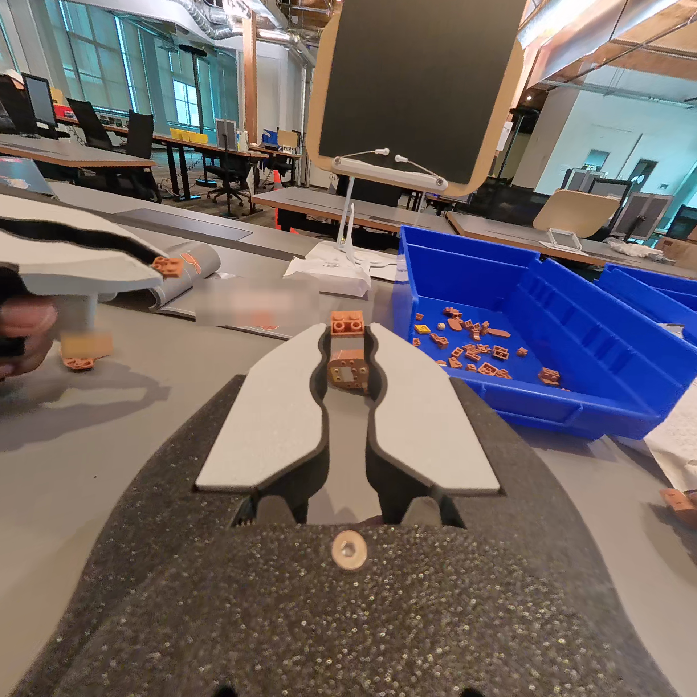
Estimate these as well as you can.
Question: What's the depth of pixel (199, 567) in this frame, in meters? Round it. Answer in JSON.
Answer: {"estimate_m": 0.05}

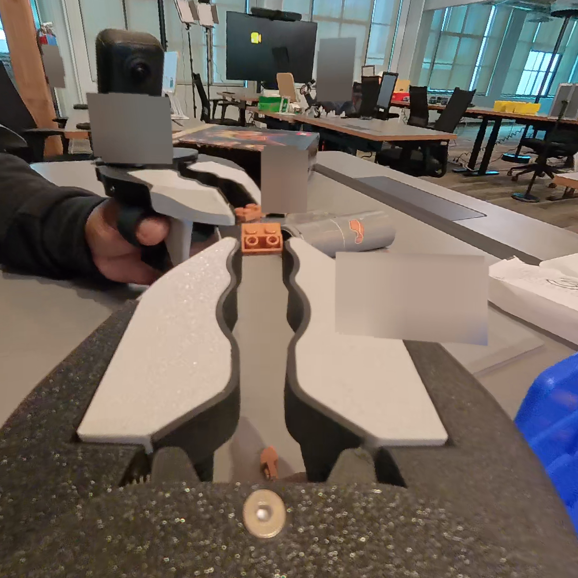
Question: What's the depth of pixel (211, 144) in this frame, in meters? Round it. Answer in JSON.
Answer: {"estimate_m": 0.56}

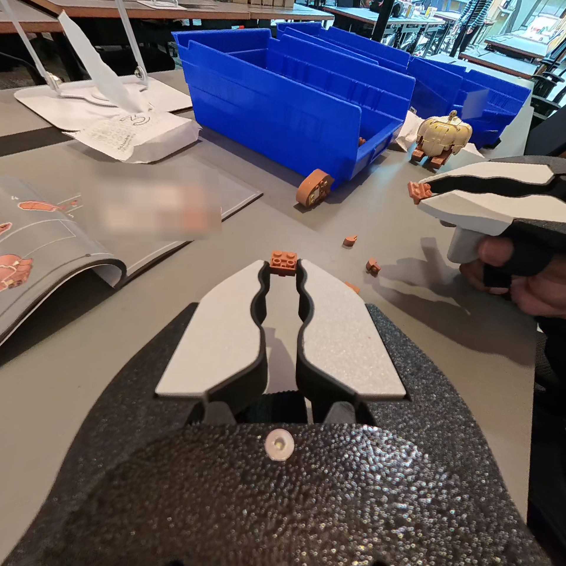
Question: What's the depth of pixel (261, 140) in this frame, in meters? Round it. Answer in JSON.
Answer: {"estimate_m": 0.34}

